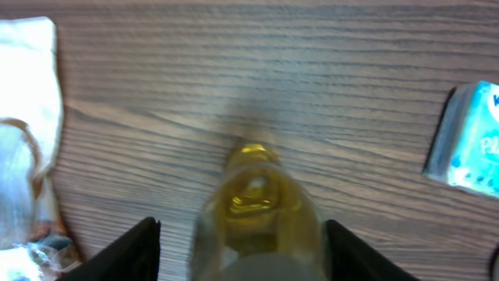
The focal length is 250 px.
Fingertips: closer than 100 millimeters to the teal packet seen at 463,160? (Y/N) N
